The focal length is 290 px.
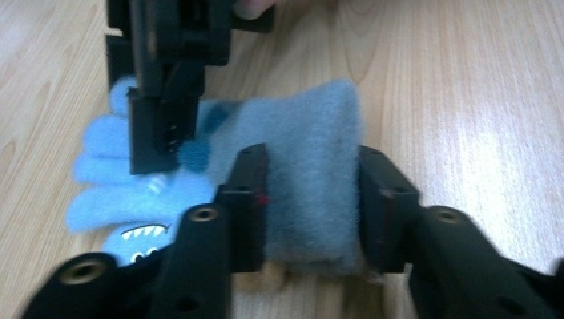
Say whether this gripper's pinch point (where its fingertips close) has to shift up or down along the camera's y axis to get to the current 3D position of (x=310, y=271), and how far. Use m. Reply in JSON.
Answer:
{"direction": "down", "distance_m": 0.032}

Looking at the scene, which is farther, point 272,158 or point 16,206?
point 16,206

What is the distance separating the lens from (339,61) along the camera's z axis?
144 millimetres

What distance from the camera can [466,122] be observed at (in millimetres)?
112

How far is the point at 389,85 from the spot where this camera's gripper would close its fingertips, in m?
0.06

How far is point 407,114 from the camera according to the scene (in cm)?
12.1

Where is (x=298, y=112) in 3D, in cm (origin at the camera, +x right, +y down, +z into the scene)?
(0.6, -1.6, 9.8)

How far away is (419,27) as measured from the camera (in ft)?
0.46

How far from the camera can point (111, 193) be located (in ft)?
0.42

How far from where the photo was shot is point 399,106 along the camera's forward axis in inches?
4.86

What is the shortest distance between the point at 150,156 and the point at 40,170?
4.19 inches

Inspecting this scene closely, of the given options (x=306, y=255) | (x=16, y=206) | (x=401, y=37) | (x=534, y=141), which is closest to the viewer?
(x=306, y=255)

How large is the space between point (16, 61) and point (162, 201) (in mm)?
246

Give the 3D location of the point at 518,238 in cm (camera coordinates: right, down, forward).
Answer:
(7.5, 2.5, 9.1)

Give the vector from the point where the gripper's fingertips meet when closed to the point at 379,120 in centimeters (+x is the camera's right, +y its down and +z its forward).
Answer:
(3.2, -2.4, 1.0)

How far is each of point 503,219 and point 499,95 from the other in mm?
51

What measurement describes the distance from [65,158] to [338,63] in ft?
0.54

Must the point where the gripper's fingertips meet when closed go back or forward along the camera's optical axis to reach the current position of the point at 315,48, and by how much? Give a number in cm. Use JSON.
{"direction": "forward", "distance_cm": 3.9}

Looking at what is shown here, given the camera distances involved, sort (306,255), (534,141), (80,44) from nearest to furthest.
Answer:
1. (306,255)
2. (534,141)
3. (80,44)

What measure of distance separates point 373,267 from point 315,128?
0.04 metres

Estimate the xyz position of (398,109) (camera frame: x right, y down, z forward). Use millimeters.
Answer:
(50, -21, 123)

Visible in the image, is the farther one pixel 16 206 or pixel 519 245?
pixel 16 206

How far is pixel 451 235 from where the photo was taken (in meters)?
0.06

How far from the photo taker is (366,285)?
97mm

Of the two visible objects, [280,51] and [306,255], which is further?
[280,51]

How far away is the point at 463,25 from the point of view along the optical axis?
0.435ft

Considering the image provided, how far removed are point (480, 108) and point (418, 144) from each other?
1.12 inches
